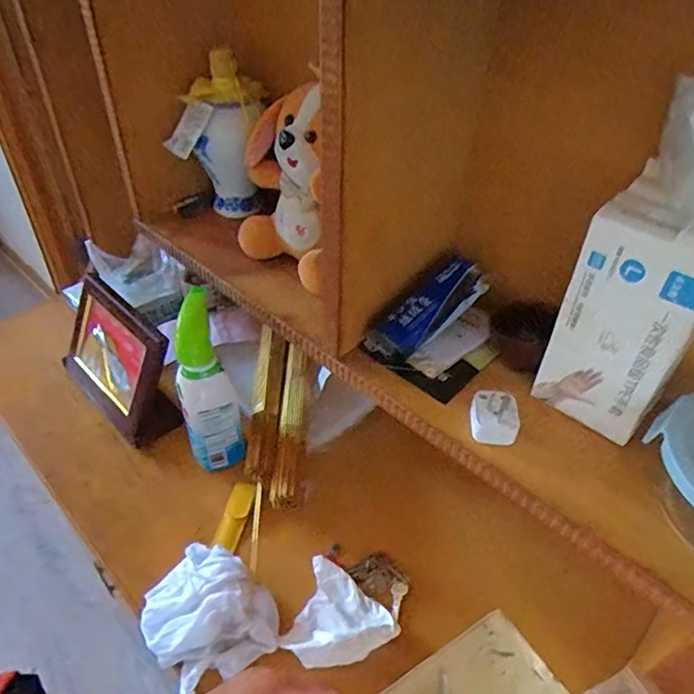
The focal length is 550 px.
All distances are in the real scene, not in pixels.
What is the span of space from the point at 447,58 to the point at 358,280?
20.0 cm

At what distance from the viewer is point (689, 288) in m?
0.373

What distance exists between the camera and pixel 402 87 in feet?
1.454

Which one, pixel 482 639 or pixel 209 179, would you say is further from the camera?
pixel 209 179

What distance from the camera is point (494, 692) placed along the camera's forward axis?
38.1 cm

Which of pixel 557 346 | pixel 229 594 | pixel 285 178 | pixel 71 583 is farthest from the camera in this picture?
pixel 71 583

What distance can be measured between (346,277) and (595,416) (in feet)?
0.812

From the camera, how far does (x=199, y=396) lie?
0.624 metres

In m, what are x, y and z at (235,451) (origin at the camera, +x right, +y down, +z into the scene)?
(-0.141, 0.132, 0.691)

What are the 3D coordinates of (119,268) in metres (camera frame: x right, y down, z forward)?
(-0.378, -0.131, 0.908)

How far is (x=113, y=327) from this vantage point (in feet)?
2.430

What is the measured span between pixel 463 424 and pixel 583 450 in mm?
105

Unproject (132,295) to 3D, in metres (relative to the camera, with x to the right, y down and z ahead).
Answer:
(-0.353, -0.084, 0.900)

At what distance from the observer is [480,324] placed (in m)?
0.561

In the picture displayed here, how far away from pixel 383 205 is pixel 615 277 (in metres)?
0.194

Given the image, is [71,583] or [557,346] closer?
[557,346]

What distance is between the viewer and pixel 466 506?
2.275 ft

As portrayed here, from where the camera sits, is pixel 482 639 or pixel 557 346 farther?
pixel 557 346

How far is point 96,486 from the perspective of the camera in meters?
0.683

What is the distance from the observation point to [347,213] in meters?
0.438

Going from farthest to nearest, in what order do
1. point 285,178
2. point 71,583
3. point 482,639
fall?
point 71,583 > point 285,178 > point 482,639

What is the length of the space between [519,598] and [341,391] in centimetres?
31.8

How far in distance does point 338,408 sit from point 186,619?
0.290 metres
